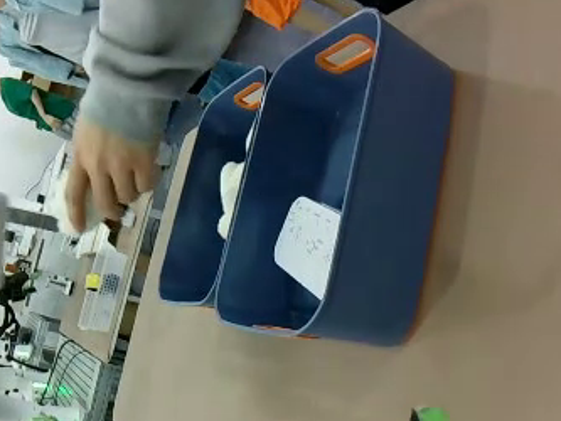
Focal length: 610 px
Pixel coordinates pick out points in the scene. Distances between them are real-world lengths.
point [342, 111] distance from point [475, 24] = 19.1 cm.
which nearer point [475, 24] or point [491, 191] = Point [491, 191].
3D distance between point [491, 191] and point [364, 280] = 11.9 cm.
point [376, 29] camera depth = 52.3 cm.
depth at point [425, 12] = 59.8 cm.
point [359, 270] range from camera = 44.0 cm.
